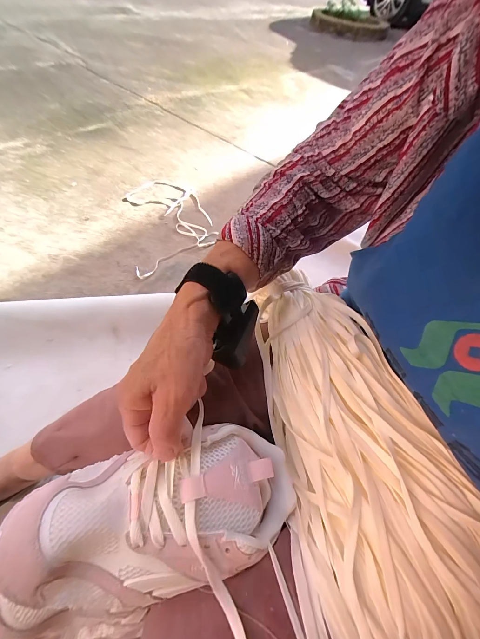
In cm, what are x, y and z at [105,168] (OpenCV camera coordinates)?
(-64.4, -72.4, 130.0)

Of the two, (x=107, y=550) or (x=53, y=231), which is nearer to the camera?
(x=107, y=550)

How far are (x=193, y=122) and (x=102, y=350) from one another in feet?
5.879

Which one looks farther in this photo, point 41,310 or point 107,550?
point 41,310

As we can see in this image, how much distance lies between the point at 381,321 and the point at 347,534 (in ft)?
0.574

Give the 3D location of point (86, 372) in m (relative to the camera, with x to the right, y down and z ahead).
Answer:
(-0.372, 0.129, 0.656)

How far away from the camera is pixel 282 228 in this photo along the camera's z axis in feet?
0.824

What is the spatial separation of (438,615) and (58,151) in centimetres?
195.7

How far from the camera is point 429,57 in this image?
16.9 cm

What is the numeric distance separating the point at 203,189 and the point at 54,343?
0.917 m

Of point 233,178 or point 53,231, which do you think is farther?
point 233,178

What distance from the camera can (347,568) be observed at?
0.203 meters

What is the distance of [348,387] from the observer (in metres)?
0.259

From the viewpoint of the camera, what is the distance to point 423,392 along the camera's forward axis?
0.704 feet

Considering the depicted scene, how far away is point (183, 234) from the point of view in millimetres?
1010

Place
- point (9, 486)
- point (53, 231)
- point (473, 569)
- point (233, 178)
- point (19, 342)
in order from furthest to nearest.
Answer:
point (233, 178) > point (53, 231) > point (19, 342) > point (9, 486) > point (473, 569)

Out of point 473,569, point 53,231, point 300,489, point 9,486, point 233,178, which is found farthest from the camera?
point 233,178

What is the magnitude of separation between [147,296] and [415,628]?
2.388 ft

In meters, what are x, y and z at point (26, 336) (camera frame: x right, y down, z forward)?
(-0.530, 0.042, 0.674)

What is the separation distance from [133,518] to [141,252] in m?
0.865

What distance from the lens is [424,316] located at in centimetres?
21.0

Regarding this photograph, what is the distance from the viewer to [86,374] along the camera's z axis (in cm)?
65.3

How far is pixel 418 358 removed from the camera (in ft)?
0.707
